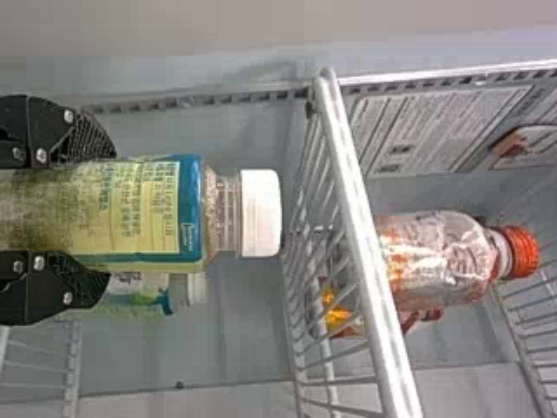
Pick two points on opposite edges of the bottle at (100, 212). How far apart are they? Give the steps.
True size ≈ 4.5 cm
Opposite edges: (100, 161), (100, 269)
Apparent size = 269 - 161 = 108 px
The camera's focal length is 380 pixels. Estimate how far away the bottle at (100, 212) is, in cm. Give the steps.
Distance = focal length · true size / apparent size = 380 · 4.5 / 108 = 15.8 cm
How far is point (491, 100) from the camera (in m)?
0.31
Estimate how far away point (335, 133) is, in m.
0.22
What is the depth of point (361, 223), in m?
0.19
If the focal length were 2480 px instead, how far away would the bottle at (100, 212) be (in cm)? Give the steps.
Distance = focal length · true size / apparent size = 2480 · 4.5 / 108 = 103.3 cm
